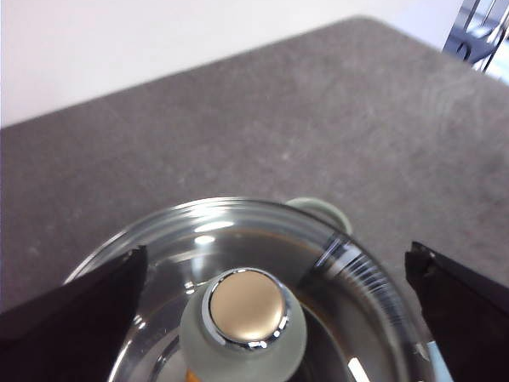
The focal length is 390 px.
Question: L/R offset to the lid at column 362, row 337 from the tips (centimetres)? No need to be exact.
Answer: 7cm right

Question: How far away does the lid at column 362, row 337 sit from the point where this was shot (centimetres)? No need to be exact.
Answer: 30cm

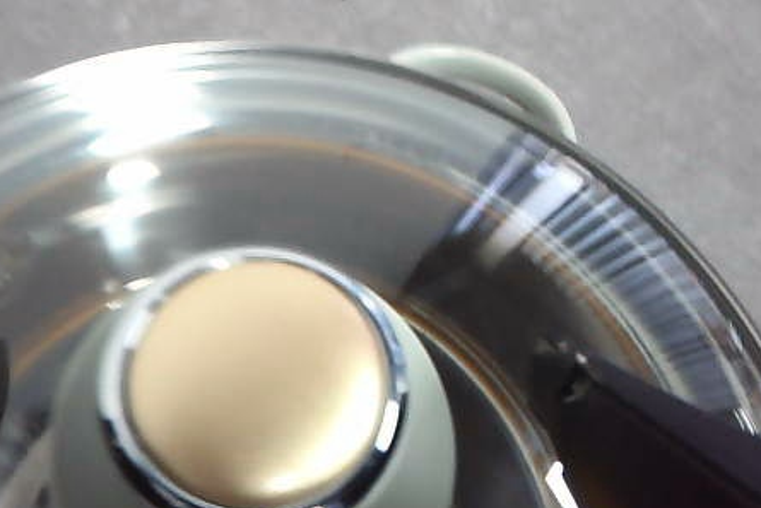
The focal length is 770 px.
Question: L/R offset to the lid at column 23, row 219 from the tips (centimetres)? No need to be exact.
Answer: 7cm left

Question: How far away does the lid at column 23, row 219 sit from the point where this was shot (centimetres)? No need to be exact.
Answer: 21cm

